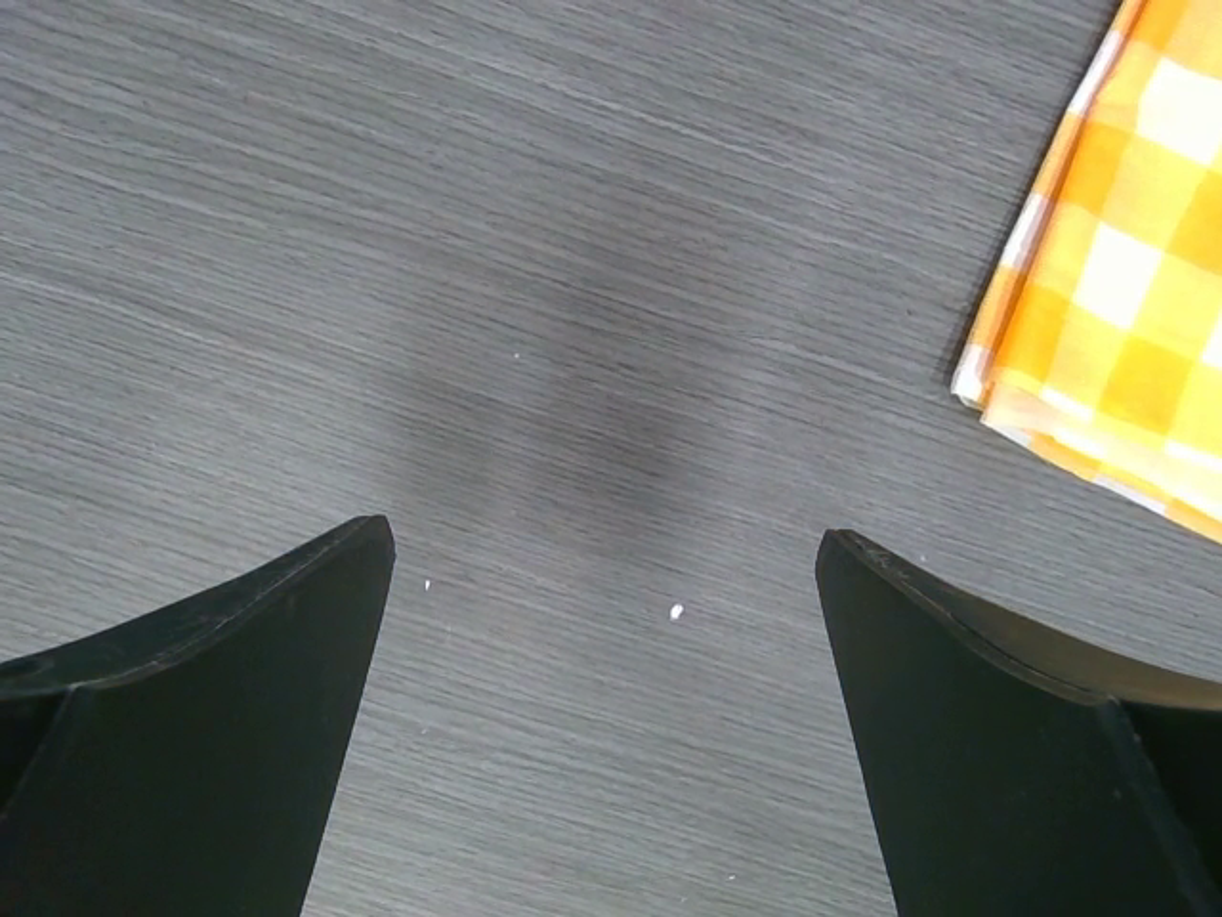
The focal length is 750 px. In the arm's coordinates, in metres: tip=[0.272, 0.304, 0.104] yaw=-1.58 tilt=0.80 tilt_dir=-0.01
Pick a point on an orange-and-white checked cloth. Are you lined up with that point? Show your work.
Orange-and-white checked cloth: at (1093, 358)
Spot straight below the gripper: (605, 494)
Error right in the picture ≈ 0.149 m
Error up in the picture ≈ 0.043 m
Picture right, in the arm's axes = (cos(yaw), sin(yaw)) = (cos(-1.58), sin(-1.58)) = (-0.009, -1.000)
Picture up, in the arm's axes = (-sin(yaw), cos(yaw)) = (1.000, -0.009)
Move = error right × picture right + error up × picture up = 0.149 × (-0.009, -1.000) + 0.043 × (1.000, -0.009) = (0.042, -0.149) m
New position = tip + move = (0.272, 0.304) + (0.042, -0.149) = (0.314, 0.155) m
Length of the move = √(0.042² + (-0.149)²) = 0.155 m
Lined up (within 0.02 m)? 0.155 ≥ 0.02, so no
